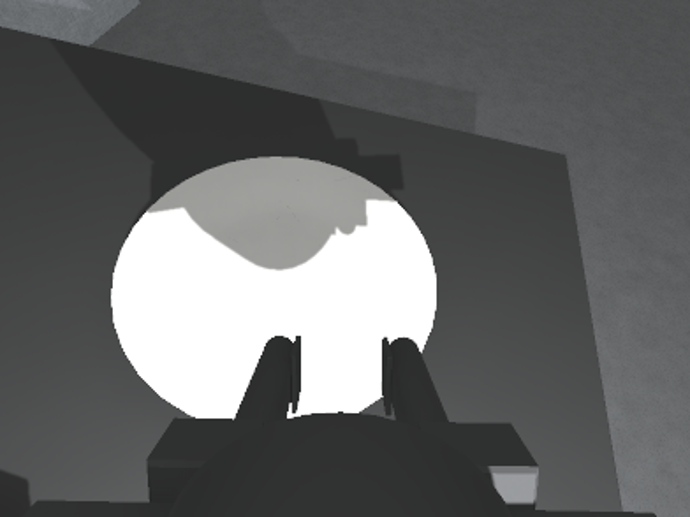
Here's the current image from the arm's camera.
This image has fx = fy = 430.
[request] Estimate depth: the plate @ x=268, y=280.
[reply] I'd say 338 mm.
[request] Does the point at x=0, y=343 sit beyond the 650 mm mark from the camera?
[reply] no
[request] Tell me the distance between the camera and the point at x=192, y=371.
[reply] That's 282 mm.
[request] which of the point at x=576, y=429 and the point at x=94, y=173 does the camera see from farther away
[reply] The point at x=94, y=173 is farther.
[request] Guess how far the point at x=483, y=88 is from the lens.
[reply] The depth is 1707 mm.
